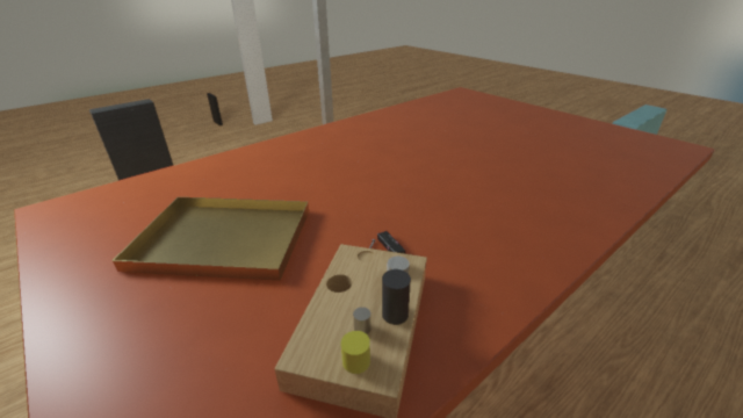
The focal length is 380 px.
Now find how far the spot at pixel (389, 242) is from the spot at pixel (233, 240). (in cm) about 25cm
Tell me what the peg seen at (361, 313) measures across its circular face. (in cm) about 2cm
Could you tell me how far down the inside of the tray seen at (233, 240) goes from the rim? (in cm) about 2cm
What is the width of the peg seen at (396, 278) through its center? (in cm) about 3cm
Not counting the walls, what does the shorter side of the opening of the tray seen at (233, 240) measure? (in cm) about 18cm
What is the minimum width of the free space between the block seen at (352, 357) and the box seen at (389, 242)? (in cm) about 3cm
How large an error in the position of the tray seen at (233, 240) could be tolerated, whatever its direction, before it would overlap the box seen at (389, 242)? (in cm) about 13cm
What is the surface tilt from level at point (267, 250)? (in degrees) about 0 deg
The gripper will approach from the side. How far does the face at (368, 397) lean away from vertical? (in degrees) about 1 deg
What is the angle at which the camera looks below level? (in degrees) about 32 deg
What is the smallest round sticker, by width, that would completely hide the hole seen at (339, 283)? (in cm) about 3cm
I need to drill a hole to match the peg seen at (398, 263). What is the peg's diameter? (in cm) about 3cm
